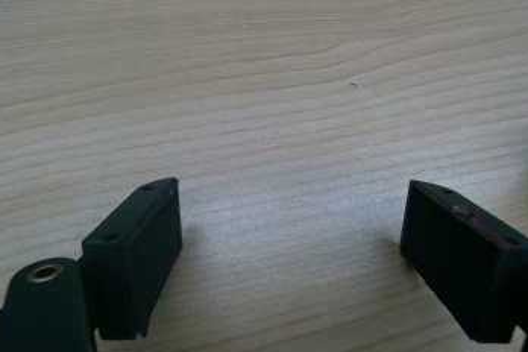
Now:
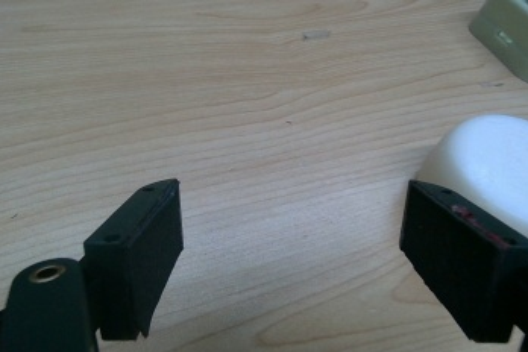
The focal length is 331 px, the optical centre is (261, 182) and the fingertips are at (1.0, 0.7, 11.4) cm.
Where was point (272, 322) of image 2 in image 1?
out of view
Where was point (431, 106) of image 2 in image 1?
out of view
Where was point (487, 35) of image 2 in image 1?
out of view
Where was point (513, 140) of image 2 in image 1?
out of view
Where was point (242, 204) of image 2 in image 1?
[287, 195]
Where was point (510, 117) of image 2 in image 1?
out of view
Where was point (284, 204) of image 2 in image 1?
[347, 198]
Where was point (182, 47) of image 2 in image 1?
out of view
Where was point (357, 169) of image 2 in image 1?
[451, 152]
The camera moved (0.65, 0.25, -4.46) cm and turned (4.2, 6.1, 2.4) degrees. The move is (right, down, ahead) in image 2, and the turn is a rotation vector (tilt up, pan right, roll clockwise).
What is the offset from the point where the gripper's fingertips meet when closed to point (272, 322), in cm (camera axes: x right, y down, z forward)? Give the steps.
In image 1: out of view, so can't triangulate
Estimated depth: about 12.9 cm
Right of the camera = (x - centre x) * depth / focal length = (272 - 261) * 12.9 / 331 = 0.4 cm
Down from the camera = (y - centre y) * depth / focal length = (322 - 182) * 12.9 / 331 = 5.5 cm
From the fingertips = (right, down, depth) - fingertips = (0.4, 5.5, 12.9) - (1.0, 0.7, 11.4) = (-0.6, 4.8, 1.5) cm
Between the fingers? no
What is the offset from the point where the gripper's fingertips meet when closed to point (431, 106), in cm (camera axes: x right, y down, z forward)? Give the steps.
In image 1: out of view, so can't triangulate
Estimated depth: about 20.7 cm
Right of the camera: about 10.8 cm
Down from the camera: about -4.8 cm
From the fingertips = (right, down, depth) - fingertips = (10.8, -4.8, 20.7) - (1.0, 0.7, 11.4) = (9.8, -5.5, 9.3) cm
Between the fingers? no
